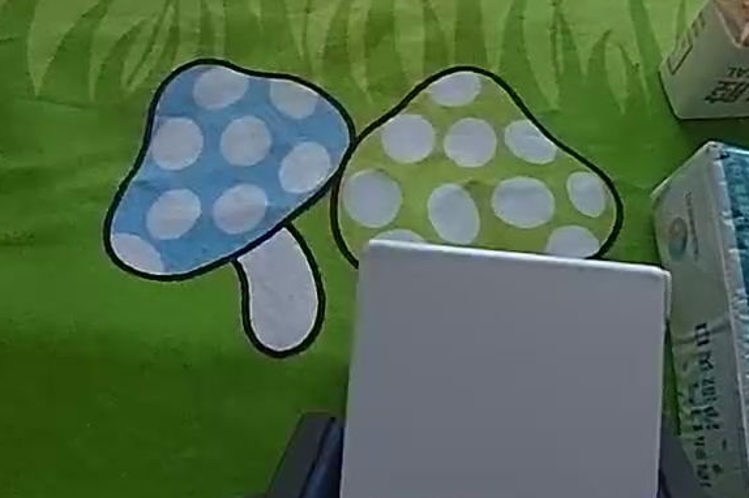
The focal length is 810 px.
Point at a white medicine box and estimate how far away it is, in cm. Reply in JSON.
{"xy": [505, 378], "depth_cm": 9.8}
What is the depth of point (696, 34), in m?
0.170
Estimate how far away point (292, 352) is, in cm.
13.9
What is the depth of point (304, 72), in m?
0.167
